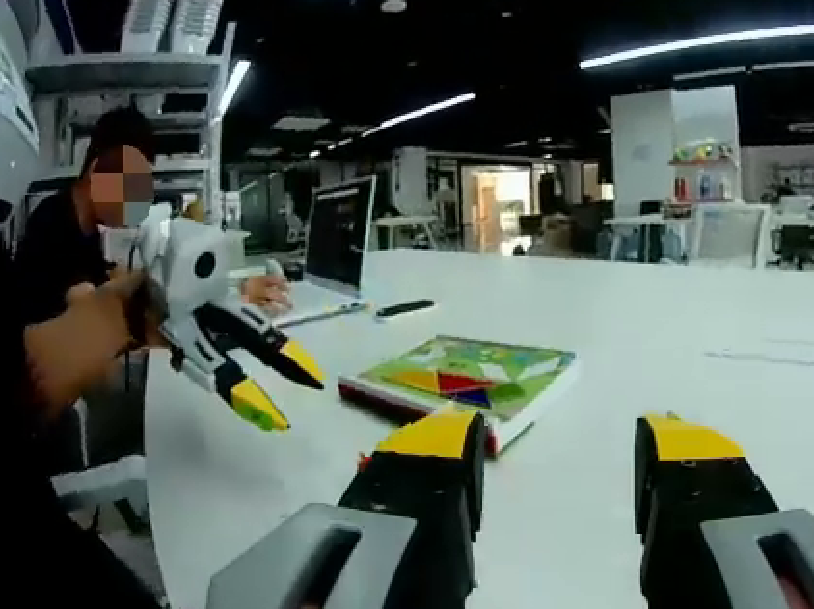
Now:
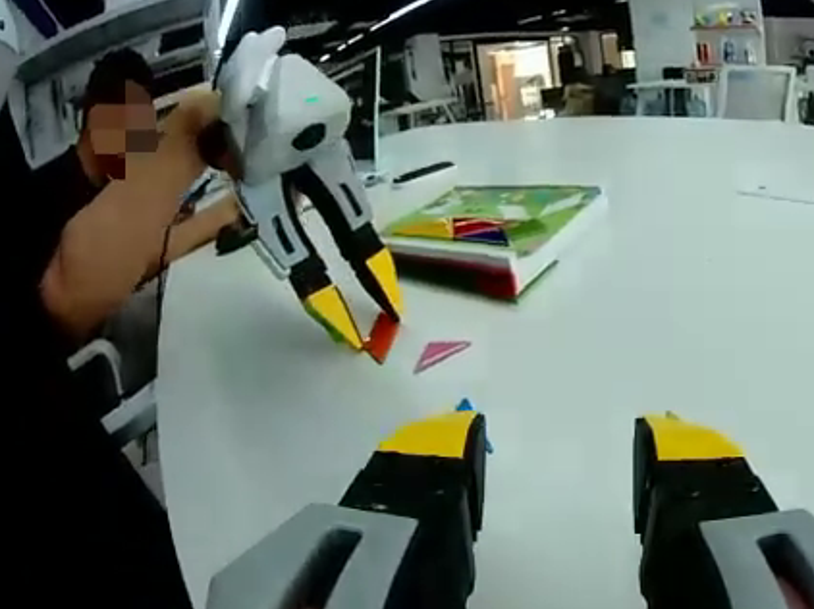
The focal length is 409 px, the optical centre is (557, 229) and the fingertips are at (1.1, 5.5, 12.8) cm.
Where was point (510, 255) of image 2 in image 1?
[492, 418]
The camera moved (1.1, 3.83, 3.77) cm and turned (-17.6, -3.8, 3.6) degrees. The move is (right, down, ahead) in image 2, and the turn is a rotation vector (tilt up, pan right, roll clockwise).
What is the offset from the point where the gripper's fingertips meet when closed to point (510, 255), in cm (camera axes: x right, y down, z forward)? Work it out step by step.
Same point in image 1: (492, 418)
Lens distortion: too large to triangulate
Depth by eye ≈ 29.2 cm
Right of the camera = (x - centre x) · depth / focal length = (510 - 557) · 29.2 / 409 = -3.4 cm
Down from the camera = (y - centre y) · depth / focal length = (255 - 229) · 29.2 / 409 = 1.9 cm
From the fingertips = (right, down, depth) - fingertips = (-3.4, 1.9, 29.2) - (1.1, 5.5, 12.8) = (-4.5, -3.6, 16.4) cm
Between the fingers? no
